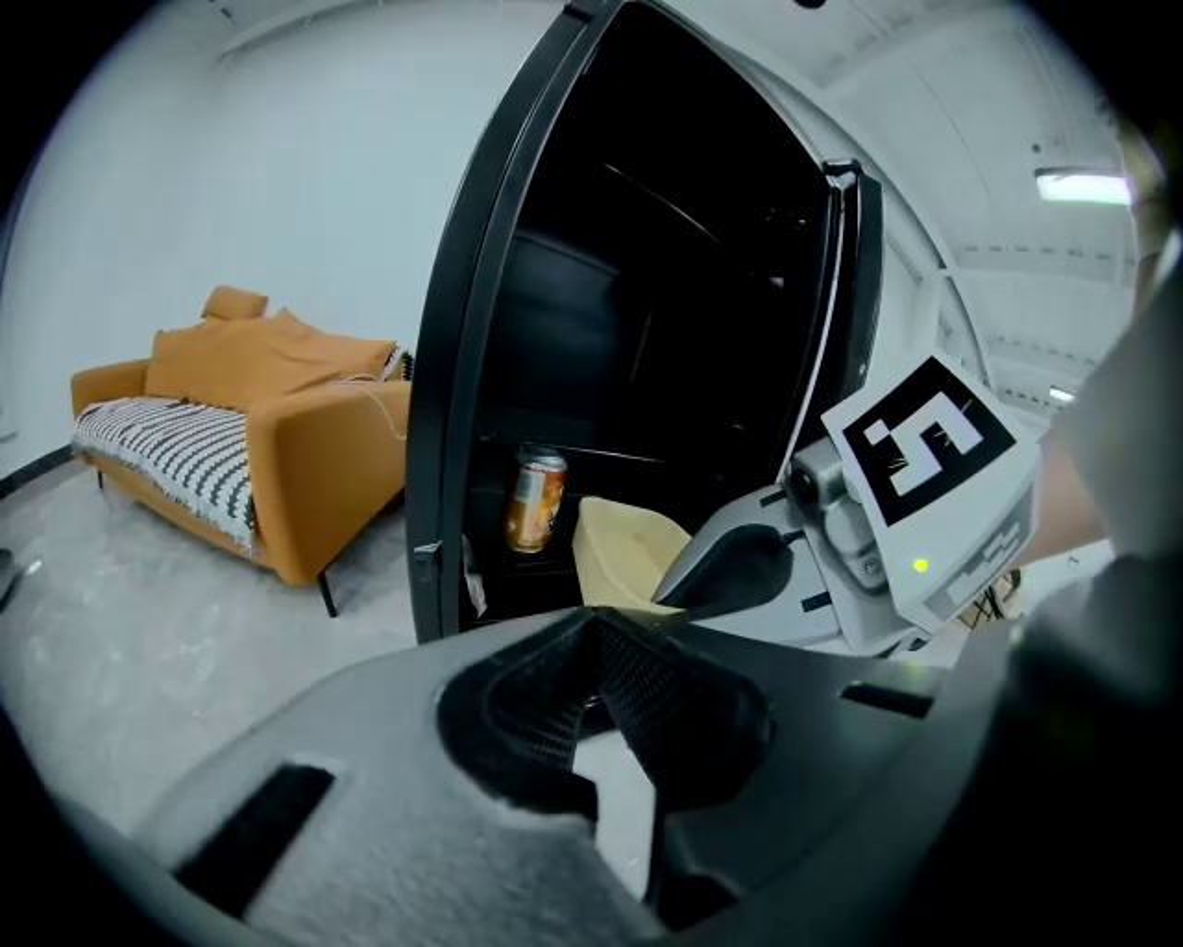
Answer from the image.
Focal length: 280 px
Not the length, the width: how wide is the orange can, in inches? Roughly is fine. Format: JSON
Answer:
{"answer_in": 2}
